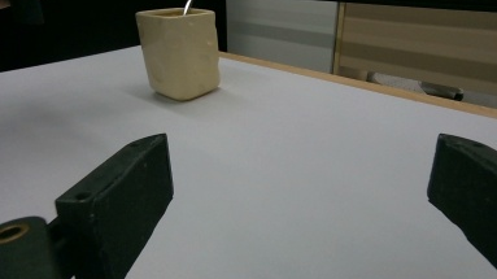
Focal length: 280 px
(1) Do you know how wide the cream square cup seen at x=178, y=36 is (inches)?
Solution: 3.8 inches
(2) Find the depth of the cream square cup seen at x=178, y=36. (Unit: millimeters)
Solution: 337 millimeters
